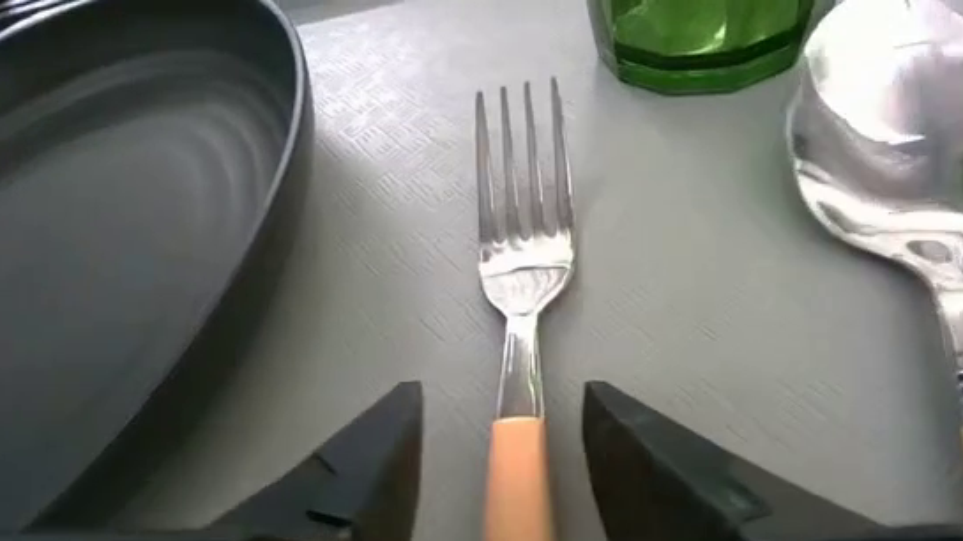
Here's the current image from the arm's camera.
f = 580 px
If the spoon at (907,117) stays put and the fork at (525,232) is nudged so they separate, which way is the fork at (525,232) nudged, left or right, as the camera sees it?
Left.
Would a person facing the camera see the spoon at (907,117) to the right of the fork at (525,232)?
No.
